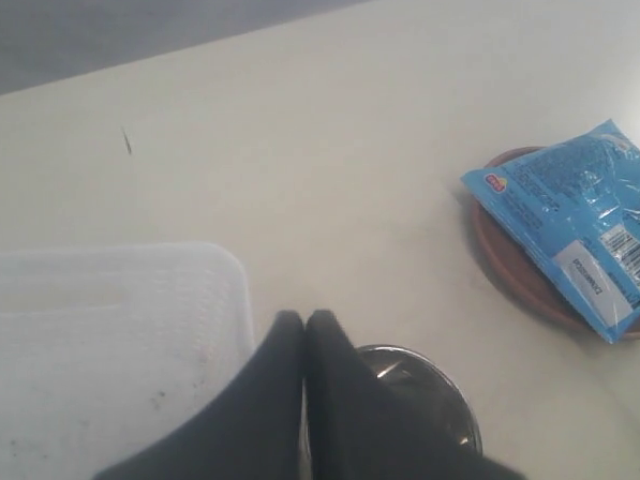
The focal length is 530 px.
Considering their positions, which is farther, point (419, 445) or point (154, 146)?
point (154, 146)

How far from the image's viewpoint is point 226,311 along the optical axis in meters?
0.219

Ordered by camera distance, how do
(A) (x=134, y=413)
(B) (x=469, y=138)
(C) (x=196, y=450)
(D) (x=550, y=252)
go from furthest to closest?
1. (B) (x=469, y=138)
2. (D) (x=550, y=252)
3. (A) (x=134, y=413)
4. (C) (x=196, y=450)

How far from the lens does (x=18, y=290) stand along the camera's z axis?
0.679ft

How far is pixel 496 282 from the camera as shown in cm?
34.0

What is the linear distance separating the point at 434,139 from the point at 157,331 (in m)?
0.253

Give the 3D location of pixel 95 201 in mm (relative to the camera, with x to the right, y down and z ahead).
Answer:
(-134, -23, 313)

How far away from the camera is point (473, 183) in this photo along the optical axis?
0.349 meters

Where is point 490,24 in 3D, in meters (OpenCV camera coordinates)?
(0.163, -0.207, 0.505)

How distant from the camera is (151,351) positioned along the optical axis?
0.266 metres

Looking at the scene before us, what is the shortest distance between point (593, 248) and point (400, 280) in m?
0.113

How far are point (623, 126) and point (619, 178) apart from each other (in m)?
0.151

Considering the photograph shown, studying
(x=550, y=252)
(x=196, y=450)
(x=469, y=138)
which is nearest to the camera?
(x=196, y=450)

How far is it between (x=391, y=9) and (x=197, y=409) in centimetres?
39.8

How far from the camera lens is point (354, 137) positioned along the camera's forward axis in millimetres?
386

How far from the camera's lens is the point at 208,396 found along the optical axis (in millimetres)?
263

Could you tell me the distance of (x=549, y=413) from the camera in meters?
0.299

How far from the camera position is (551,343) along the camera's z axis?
324 millimetres

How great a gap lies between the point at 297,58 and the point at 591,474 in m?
0.343

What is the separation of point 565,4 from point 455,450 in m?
0.609

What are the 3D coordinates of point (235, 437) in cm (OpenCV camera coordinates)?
(-1.0, 2.4, 6.6)

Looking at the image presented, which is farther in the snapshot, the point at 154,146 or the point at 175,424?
the point at 154,146

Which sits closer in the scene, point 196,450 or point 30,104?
point 196,450
